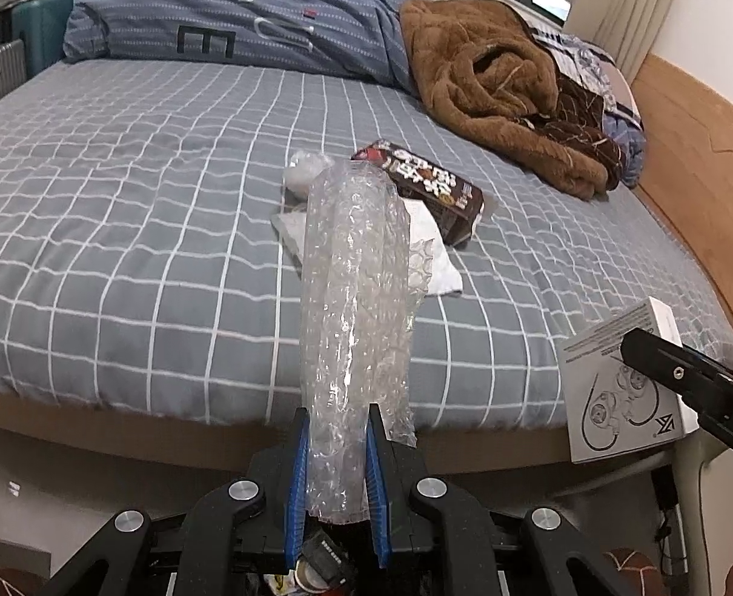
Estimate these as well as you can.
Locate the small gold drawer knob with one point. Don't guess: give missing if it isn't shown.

missing

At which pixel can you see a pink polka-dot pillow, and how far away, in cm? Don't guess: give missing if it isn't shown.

missing

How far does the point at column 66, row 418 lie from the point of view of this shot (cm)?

30.0

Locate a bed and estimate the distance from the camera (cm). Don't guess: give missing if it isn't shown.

column 95, row 225, 29.1 cm

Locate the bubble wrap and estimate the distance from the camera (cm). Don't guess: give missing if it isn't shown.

column 352, row 310, 12.3 cm

